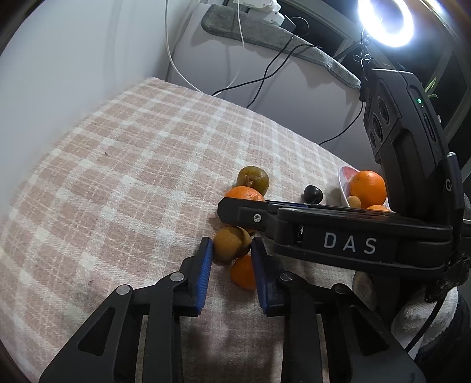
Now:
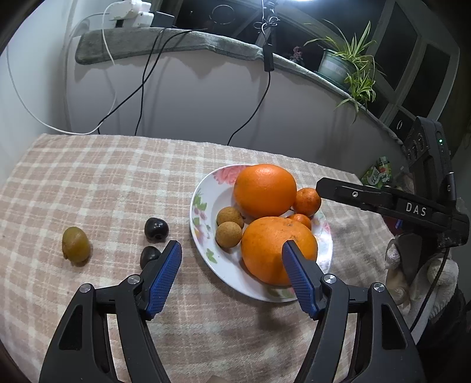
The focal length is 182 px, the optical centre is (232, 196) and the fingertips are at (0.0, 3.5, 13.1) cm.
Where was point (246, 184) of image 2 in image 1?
[365, 181]
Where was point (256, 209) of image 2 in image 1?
[368, 201]
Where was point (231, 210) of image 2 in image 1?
[356, 197]
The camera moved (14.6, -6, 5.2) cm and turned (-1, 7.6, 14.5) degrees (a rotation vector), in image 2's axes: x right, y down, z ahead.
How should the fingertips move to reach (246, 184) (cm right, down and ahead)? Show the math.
Match in image 1: (365, 181)
Lens distortion: too large to triangulate
Depth by eye ≈ 19.2 cm
Right of the camera = (x - centre x) · depth / focal length = (246 - 232) · 19.2 / 182 = 1.5 cm
Down from the camera = (y - centre y) · depth / focal length = (184 - 196) · 19.2 / 182 = -1.3 cm
Offset = (right, down, depth) - fingertips = (1.5, -1.3, 19.2) - (0.0, 3.5, 13.1) = (1.5, -4.8, 6.1) cm
Would closing now pinch that exact spot? no
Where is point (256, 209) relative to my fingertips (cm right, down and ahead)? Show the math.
Match in image 1: (368, 201)
Lens distortion: too large to triangulate
Depth by eye ≈ 19.4 cm
Right of the camera = (x - centre x) · depth / focal length = (256 - 232) · 19.4 / 182 = 2.6 cm
Down from the camera = (y - centre y) · depth / focal length = (209 - 196) · 19.4 / 182 = 1.4 cm
Offset = (right, down, depth) - fingertips = (2.6, 1.4, 19.4) - (0.0, 3.5, 13.1) = (2.6, -2.1, 6.3) cm
Would closing now pinch that exact spot? no
